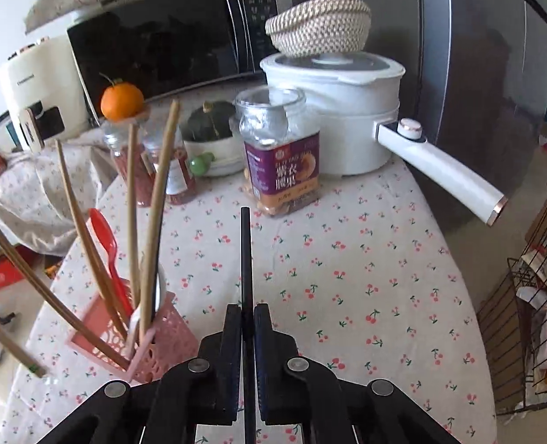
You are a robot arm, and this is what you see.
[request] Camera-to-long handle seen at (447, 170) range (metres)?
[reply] ~0.276 meters.
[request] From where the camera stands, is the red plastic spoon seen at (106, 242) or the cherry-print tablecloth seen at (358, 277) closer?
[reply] The red plastic spoon.
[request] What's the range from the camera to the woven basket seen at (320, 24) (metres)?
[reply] ~0.302 meters.
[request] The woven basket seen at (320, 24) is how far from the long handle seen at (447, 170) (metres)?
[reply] ~0.255 meters.
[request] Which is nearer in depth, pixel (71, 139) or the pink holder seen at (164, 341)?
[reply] The pink holder seen at (164, 341).
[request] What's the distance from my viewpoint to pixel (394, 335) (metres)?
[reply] ~0.242 meters.
